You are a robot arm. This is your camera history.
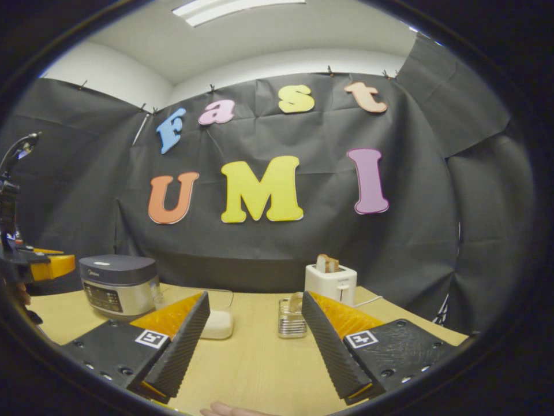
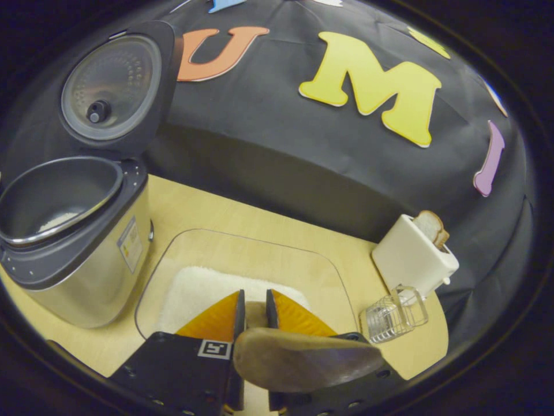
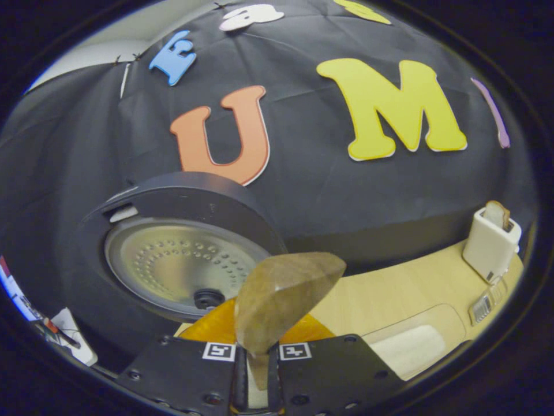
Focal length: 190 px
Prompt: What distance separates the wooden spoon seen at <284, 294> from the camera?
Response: 6.5 cm

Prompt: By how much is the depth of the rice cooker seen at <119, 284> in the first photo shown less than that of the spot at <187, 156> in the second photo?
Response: 21.5 cm

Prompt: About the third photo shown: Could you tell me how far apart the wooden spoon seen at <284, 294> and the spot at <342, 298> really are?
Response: 46.0 cm

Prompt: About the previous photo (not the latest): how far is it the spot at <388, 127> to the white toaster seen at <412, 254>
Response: 32.5 cm

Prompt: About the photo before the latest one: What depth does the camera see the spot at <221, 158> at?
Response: 47.9 cm

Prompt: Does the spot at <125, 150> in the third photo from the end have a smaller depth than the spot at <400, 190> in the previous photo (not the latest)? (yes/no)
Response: no

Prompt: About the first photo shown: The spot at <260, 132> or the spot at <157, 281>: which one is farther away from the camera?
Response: the spot at <260, 132>

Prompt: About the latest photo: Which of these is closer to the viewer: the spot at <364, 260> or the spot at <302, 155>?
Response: the spot at <302, 155>

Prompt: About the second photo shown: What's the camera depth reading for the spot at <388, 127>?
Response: 35.3 cm

